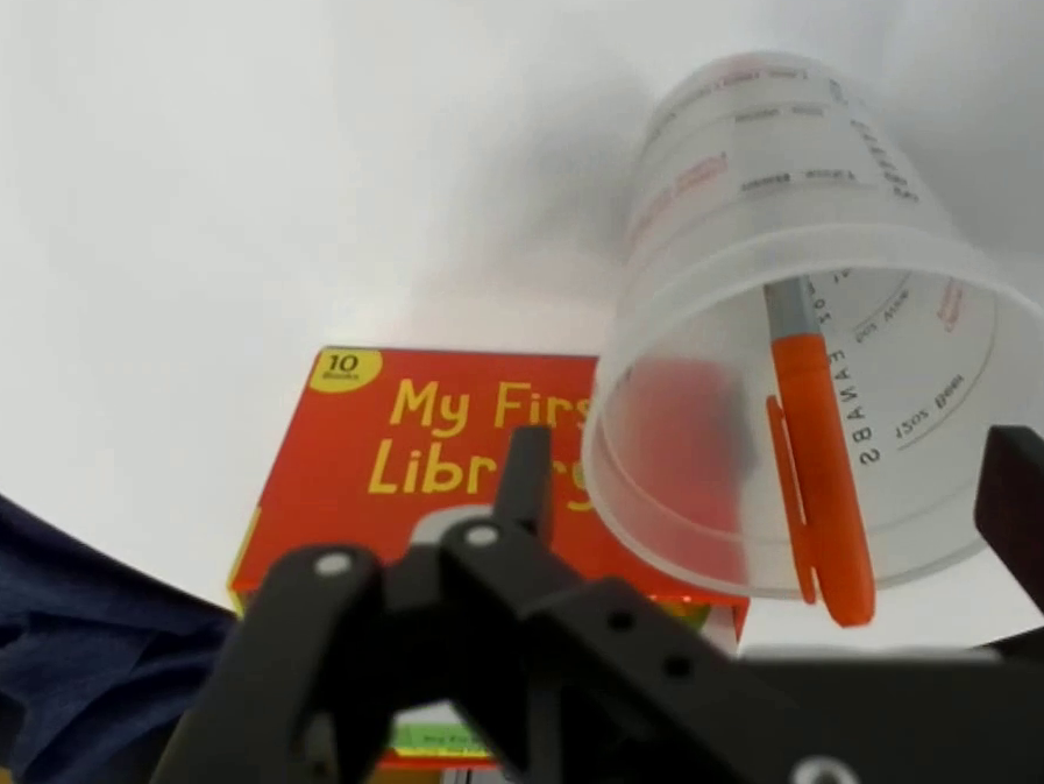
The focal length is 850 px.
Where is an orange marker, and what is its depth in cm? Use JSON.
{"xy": [823, 514], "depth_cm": 18.4}
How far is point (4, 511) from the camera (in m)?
0.485
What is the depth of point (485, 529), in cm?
11.9
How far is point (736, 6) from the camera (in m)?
0.219
